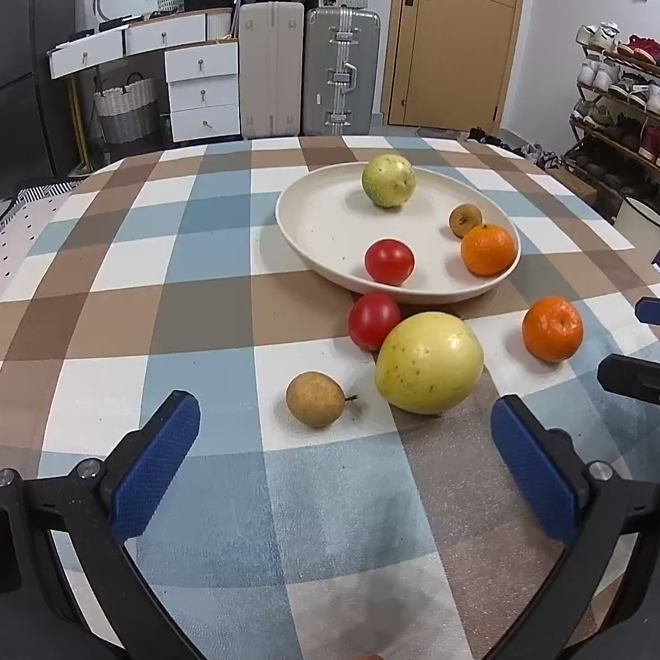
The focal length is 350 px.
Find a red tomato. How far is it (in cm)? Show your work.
Location: (374, 321)
Endpoints: (354, 343), (390, 296)
Size in the image = sqrt((390 - 354)^2 + (343 - 296)^2) = 59 px
Physical size: about 3.8 cm
Distance = focal length * physical size / size in the image = 350 * 3.8 / 59 = 22.5 cm
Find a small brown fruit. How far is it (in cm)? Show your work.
Location: (316, 399)
Endpoints: (291, 381), (338, 418)
Size in the image = sqrt((338 - 291)^2 + (418 - 381)^2) = 60 px
Physical size: about 3.2 cm
Distance = focal length * physical size / size in the image = 350 * 3.2 / 60 = 18.7 cm
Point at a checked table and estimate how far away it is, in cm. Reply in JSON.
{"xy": [184, 289], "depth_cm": 26.1}
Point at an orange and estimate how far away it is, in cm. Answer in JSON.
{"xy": [551, 328], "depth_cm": 21.3}
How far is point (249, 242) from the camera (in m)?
0.313
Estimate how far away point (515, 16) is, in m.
2.010
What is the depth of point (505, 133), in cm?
281.6
